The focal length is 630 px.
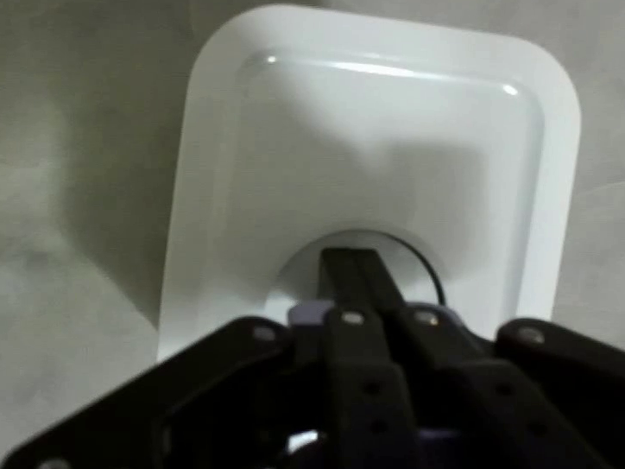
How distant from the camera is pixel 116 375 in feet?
1.091

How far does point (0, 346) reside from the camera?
31.8cm

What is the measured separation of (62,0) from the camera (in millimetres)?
295

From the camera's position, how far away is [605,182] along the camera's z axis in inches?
14.26

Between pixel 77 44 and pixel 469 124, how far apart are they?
215 mm

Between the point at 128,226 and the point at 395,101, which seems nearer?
the point at 395,101

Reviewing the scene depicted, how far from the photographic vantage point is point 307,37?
151 millimetres

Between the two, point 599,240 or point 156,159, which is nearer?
point 156,159

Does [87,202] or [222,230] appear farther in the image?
[87,202]

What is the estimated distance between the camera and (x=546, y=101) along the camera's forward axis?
16.9 centimetres

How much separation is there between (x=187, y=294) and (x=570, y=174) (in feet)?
0.344

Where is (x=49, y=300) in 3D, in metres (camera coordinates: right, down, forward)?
(-0.137, 0.034, 0.319)

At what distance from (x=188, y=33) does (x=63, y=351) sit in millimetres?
178

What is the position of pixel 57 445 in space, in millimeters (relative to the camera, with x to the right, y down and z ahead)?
(-36, 30, 87)

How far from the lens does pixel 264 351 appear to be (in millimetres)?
115

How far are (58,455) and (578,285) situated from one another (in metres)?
0.337

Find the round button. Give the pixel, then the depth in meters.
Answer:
(303, 273), 0.167 meters

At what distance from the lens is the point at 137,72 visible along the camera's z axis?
1.008ft
